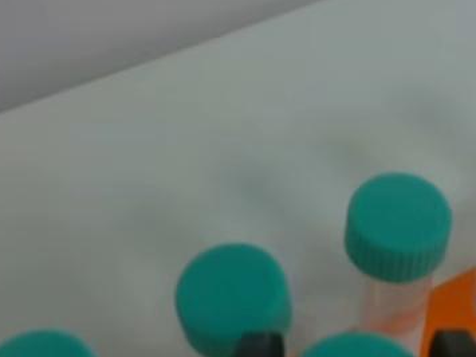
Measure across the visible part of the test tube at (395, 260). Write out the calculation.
Actual span ≈ 1.8 cm
Opposite edges: (345, 247), (433, 270)
Span in pixels = sqrt((433 - 345)^2 + (270 - 247)^2) = 91 px
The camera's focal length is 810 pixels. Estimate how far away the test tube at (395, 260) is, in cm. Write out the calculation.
Depth = focal length * actual span / span in pixels = 810 * 1.8 / 91 = 16.0 cm
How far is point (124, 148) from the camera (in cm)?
33.8
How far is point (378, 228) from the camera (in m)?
0.153
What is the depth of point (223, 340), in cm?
14.3
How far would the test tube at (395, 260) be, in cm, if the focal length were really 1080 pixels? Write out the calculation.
Depth = focal length * actual span / span in pixels = 1080 * 1.8 / 91 = 21.4 cm
